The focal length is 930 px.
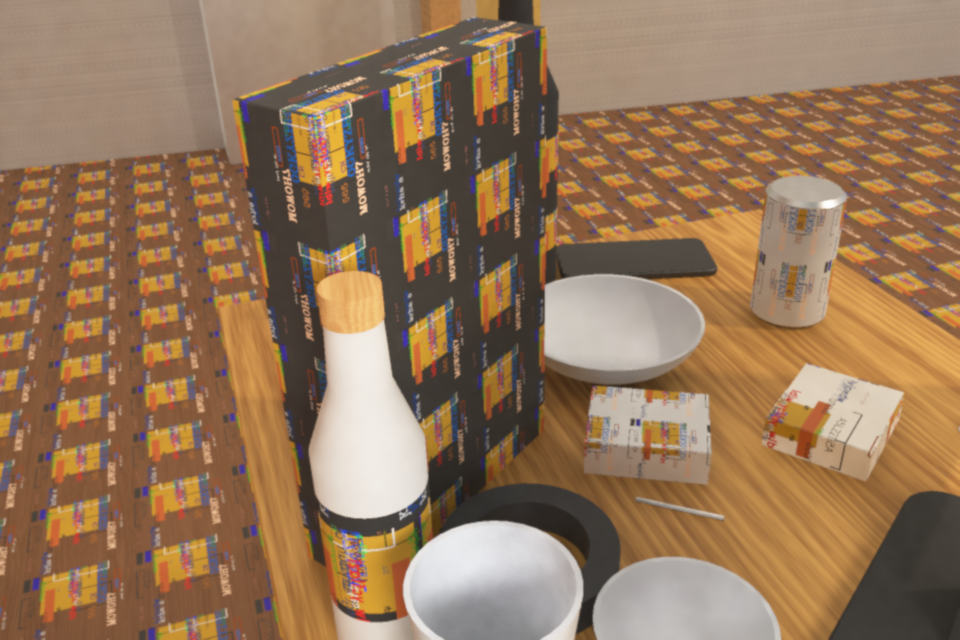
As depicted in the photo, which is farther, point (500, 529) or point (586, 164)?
point (586, 164)

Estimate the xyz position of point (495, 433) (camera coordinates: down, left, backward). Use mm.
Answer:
(79, -11, -647)

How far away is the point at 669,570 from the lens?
1.815 feet

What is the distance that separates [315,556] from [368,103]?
30.0 cm

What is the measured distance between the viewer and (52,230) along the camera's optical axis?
2681mm

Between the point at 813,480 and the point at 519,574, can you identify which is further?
the point at 813,480

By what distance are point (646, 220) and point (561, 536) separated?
6.876 feet

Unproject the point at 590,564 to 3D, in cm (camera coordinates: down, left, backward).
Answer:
(14.7, -6.6, -55.7)

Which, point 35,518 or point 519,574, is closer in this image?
point 519,574

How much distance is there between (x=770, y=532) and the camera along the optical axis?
24.00 inches

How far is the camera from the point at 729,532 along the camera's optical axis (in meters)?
0.611

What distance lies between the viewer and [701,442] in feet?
2.123

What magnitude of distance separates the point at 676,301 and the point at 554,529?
28.0cm

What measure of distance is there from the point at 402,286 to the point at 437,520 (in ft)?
0.603

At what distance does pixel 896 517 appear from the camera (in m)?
0.606

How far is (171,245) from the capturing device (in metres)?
2.571

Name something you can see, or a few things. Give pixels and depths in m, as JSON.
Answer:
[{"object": "box", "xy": [648, 435], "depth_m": 0.656}]

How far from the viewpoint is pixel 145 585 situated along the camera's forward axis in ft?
4.865
